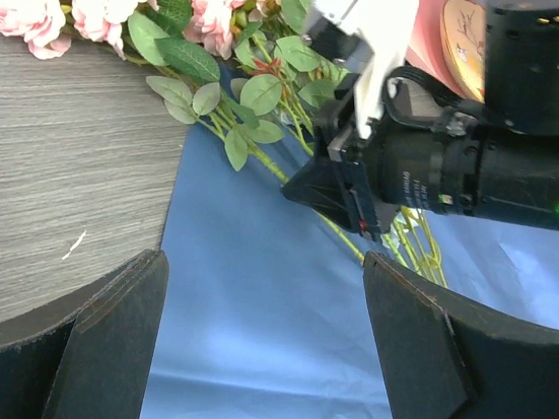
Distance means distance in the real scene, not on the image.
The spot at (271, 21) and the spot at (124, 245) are 9.0 inches apart.
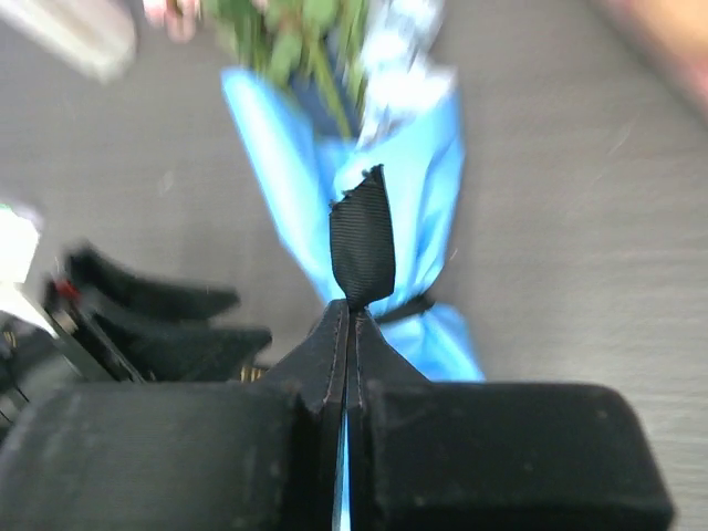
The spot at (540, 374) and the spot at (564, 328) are 1.6 inches apart.
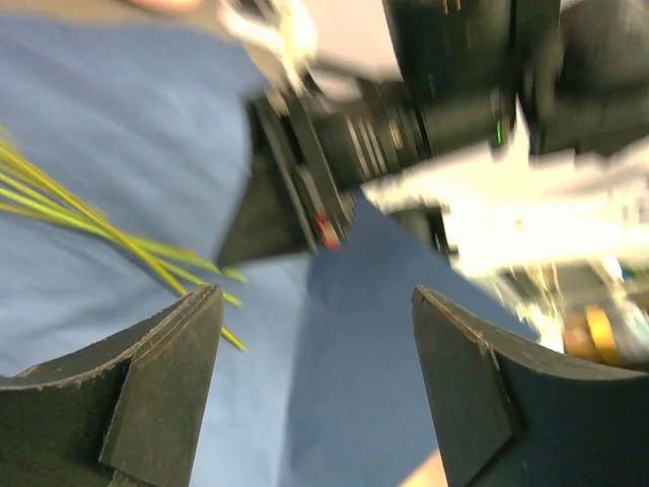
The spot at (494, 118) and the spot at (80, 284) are 11.8 inches apart.
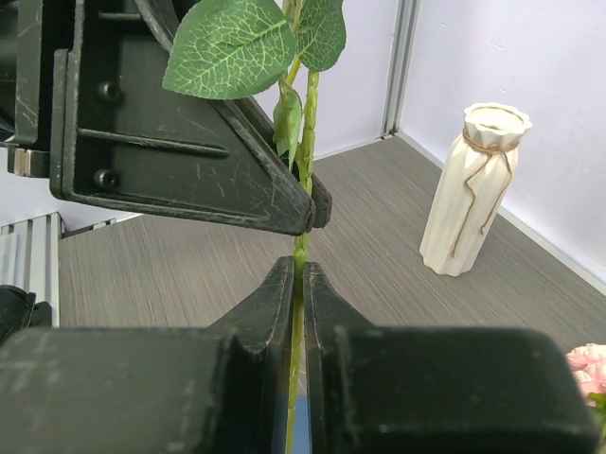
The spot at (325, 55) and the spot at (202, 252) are 19.6 inches apart.
